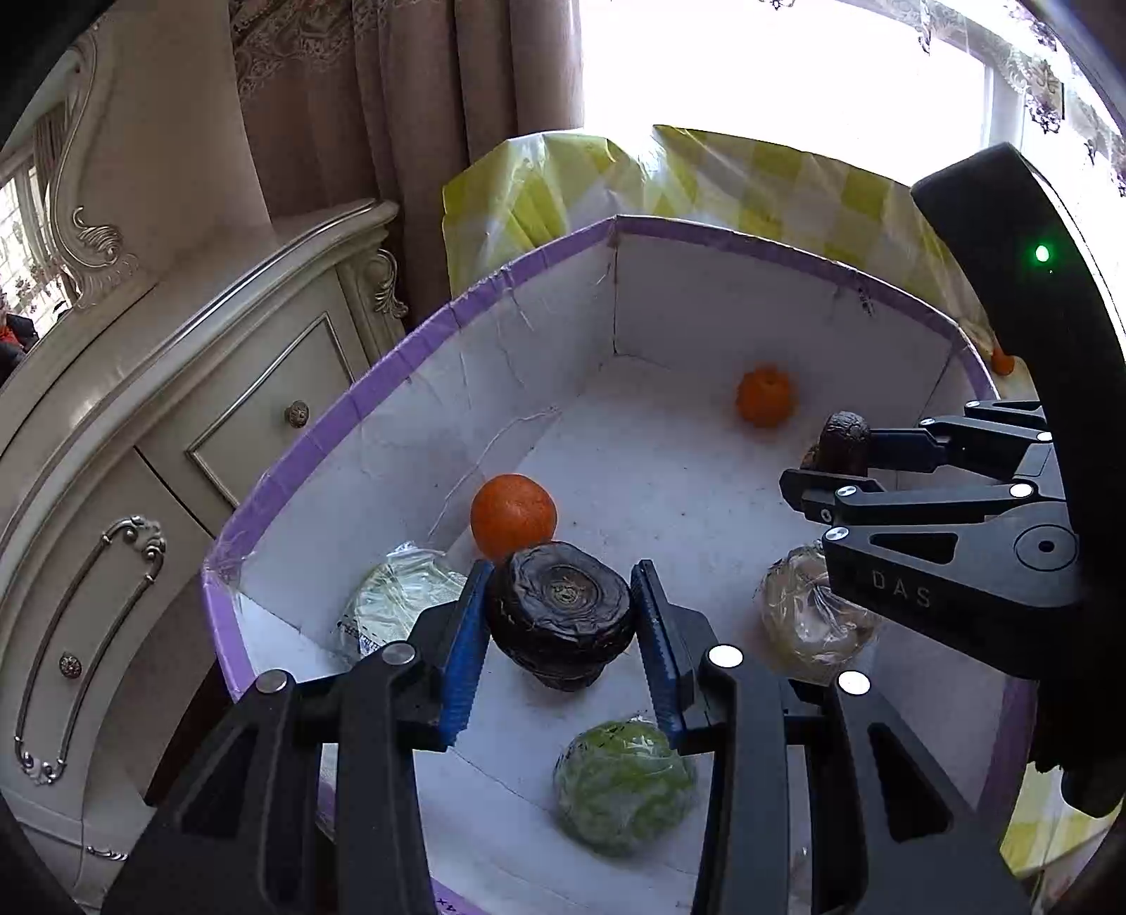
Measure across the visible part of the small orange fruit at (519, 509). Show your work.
Real span ≈ 4.3 cm
Edge pixels: (471, 529), (551, 497)
Span in pixels = √((551 − 471)² + (529 − 497)²) = 86 px
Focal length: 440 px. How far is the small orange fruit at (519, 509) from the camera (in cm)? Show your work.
Distance from the camera = focal length × real span ÷ span in pixels = 440 × 4.3 ÷ 86 = 22.0 cm
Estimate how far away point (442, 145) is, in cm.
35.6
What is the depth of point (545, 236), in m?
0.25
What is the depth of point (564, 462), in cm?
27.1
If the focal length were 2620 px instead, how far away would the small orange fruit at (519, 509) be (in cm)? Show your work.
Distance from the camera = focal length × real span ÷ span in pixels = 2620 × 4.3 ÷ 86 = 131.0 cm
